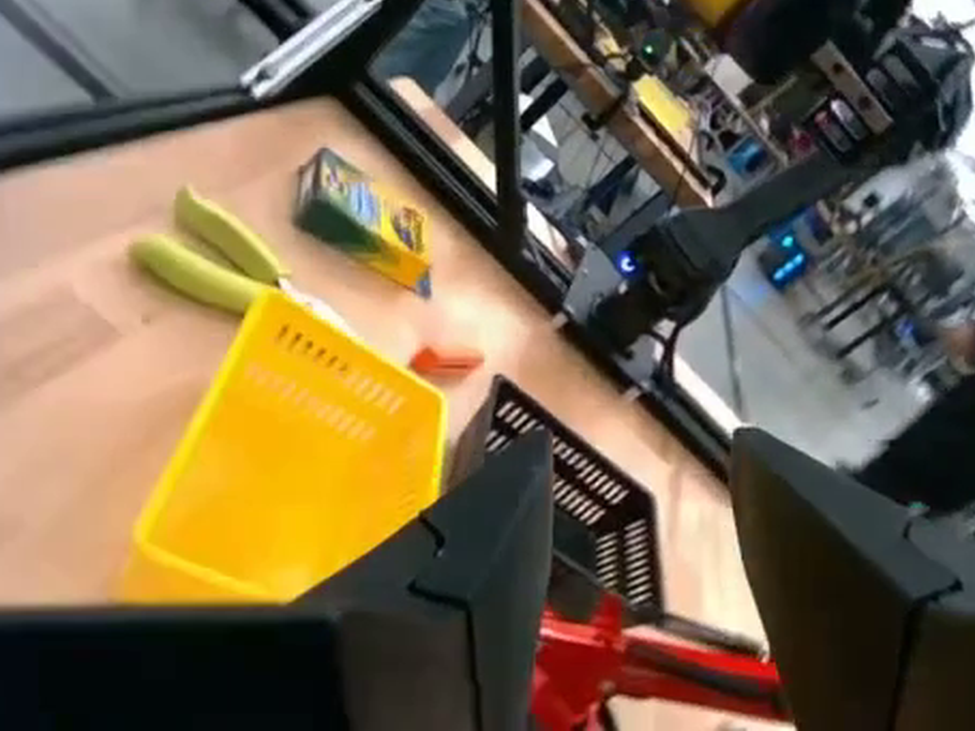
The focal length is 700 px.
Measure longest side of the yellow-and-green crayon box at <356, 215>. Give it in centimetres. 11
Range to the yellow tray at <303, 466> in centimetres? 36
